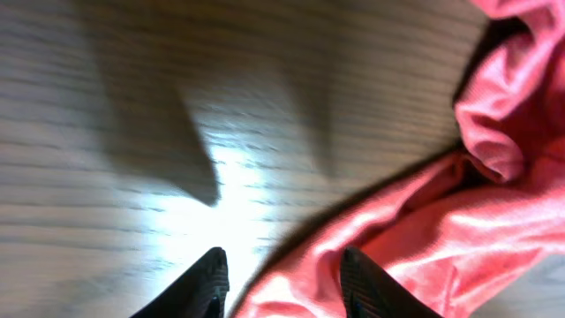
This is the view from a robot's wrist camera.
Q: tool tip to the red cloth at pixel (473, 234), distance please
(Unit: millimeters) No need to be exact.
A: 91 millimeters
